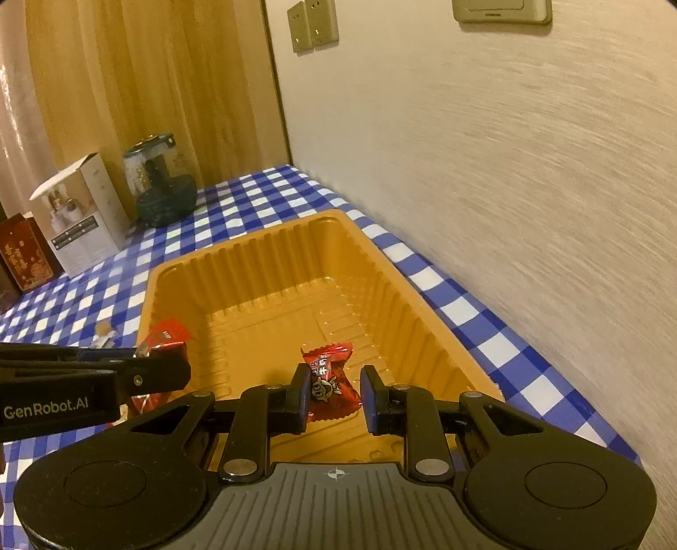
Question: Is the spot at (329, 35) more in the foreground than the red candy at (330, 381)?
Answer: Nope

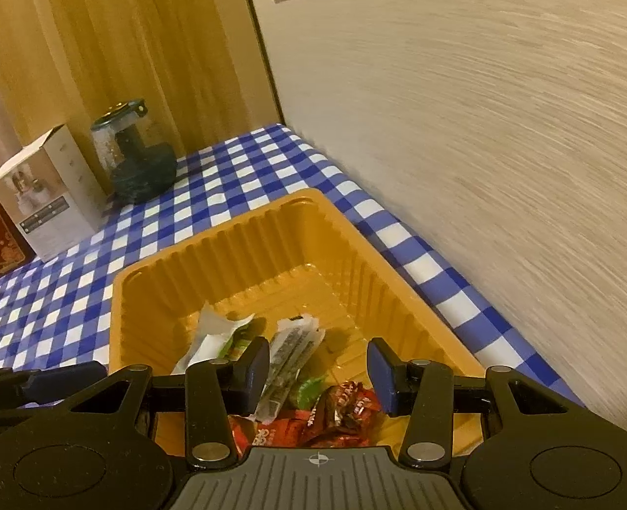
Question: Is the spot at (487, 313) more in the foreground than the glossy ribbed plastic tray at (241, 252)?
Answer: Yep

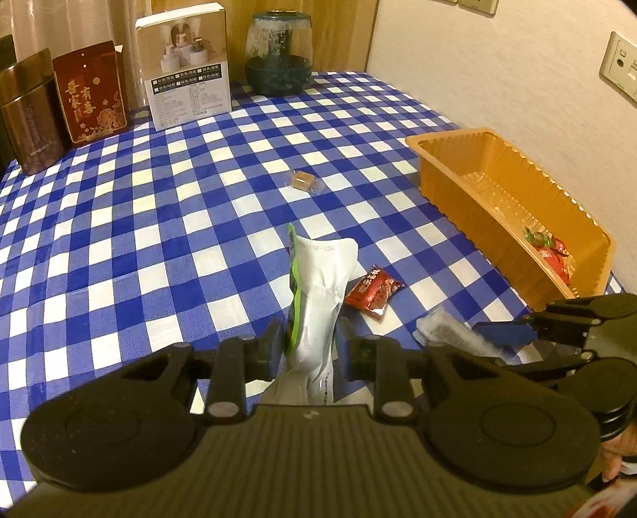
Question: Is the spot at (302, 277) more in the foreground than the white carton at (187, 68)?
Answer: Yep

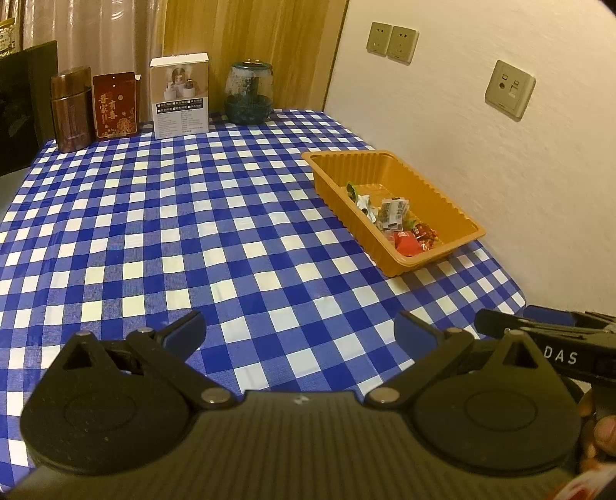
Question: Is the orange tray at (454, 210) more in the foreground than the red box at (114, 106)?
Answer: Yep

